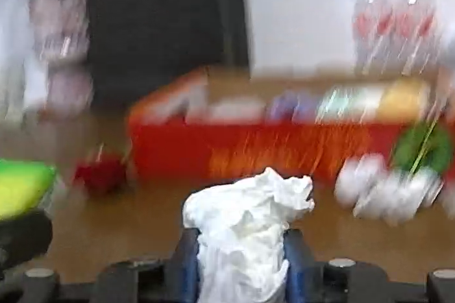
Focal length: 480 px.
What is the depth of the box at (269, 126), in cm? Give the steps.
Real size: about 26.6 cm
Edges: (127, 122), (403, 130)
Size in pixels = sqrt((403 - 127)^2 + (130 - 122)^2) = 276 px
Distance = focal length * real size / size in pixels = 480 * 26.6 / 276 = 46.3 cm
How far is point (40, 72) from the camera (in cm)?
98.3
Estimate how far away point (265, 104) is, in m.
0.668
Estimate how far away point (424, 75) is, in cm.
59.8
